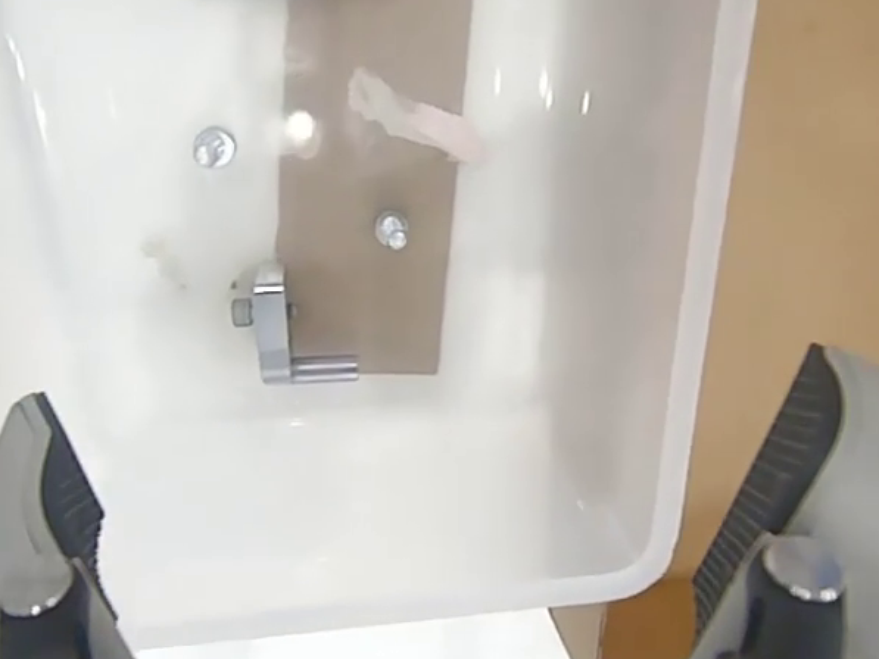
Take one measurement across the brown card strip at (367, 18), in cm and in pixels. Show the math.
Real span ≈ 5.7 cm
Edge pixels: (288, 16), (469, 21)
Apparent span = √((469 − 288)² + (21 − 16)²) = 181 px
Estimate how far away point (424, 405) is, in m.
0.282
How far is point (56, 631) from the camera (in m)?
0.079
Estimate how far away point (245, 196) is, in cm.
24.0
